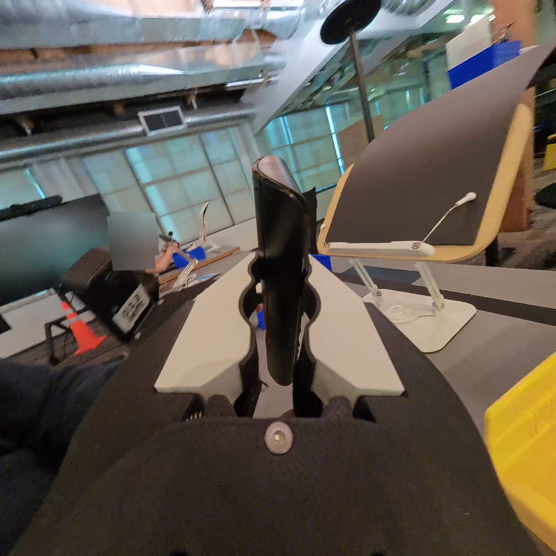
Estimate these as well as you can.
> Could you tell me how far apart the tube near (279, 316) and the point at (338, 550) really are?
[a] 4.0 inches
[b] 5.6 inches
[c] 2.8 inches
[a] 4.0 inches
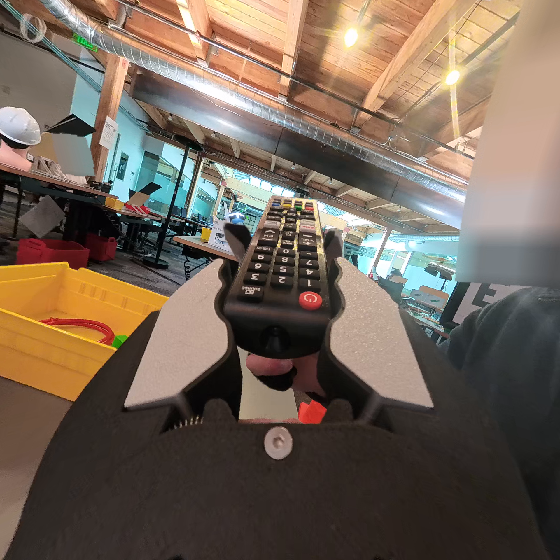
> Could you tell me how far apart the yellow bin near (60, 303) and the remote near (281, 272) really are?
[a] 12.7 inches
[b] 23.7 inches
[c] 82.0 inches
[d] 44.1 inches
[b] 23.7 inches
